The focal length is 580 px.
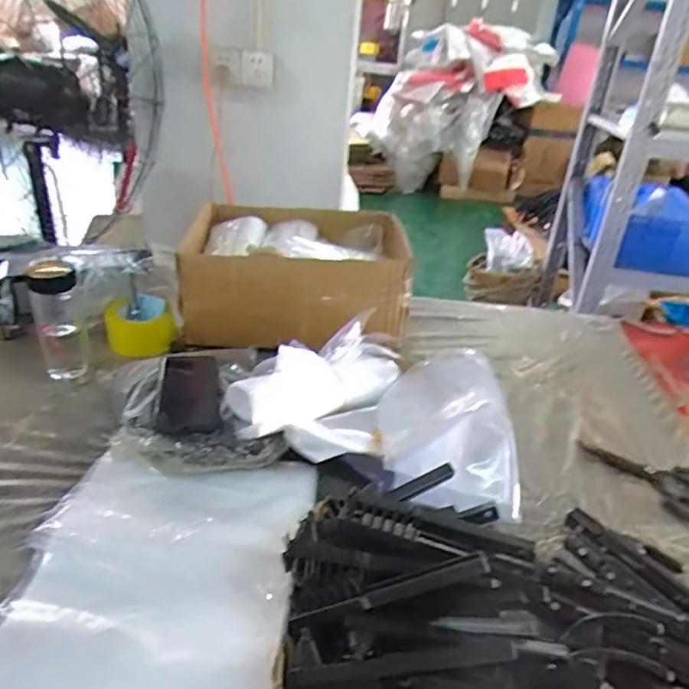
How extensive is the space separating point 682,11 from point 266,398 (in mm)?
1945

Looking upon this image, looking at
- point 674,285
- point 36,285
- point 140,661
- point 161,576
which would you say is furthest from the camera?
point 674,285

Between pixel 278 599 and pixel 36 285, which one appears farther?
pixel 36 285

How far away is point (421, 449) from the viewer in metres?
0.736

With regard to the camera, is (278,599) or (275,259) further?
(275,259)

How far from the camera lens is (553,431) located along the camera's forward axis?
2.973 ft

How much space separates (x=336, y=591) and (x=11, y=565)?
13.76 inches

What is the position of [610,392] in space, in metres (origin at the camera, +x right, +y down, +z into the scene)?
(0.470, 0.084, 1.027)

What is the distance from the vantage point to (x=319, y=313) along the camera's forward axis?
101.5 cm

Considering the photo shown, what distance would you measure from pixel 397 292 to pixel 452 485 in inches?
16.04

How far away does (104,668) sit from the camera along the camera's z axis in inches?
20.50

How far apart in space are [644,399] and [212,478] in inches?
29.80

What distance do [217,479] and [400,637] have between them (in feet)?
1.040

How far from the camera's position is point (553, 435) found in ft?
2.937

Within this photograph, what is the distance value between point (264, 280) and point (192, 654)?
59.4 centimetres

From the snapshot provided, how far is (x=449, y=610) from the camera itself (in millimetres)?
512

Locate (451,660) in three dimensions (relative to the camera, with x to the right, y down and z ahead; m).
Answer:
(0.085, 0.251, 0.462)

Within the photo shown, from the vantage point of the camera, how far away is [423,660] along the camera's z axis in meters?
0.464

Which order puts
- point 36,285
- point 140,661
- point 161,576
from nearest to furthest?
point 140,661
point 161,576
point 36,285

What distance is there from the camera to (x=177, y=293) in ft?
3.350

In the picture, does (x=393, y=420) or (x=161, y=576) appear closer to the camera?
(x=161, y=576)

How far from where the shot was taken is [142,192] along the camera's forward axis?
184.1 cm

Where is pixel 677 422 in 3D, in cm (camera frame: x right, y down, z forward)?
(55.8, 13.0, 97.4)
